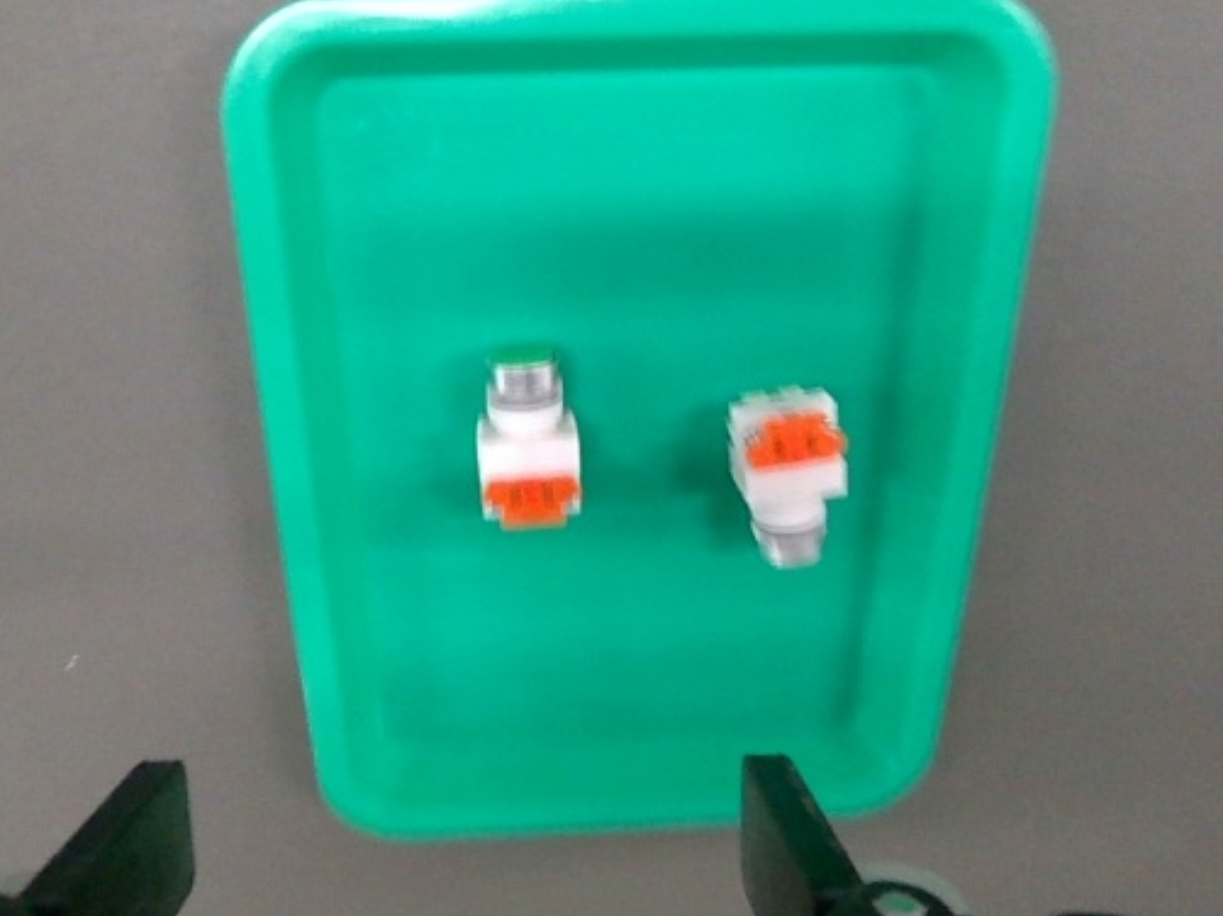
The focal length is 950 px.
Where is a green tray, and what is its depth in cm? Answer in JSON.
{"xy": [707, 191], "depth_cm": 33.4}
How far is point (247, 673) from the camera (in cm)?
40.7
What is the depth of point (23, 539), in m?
0.377
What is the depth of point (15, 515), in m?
0.373
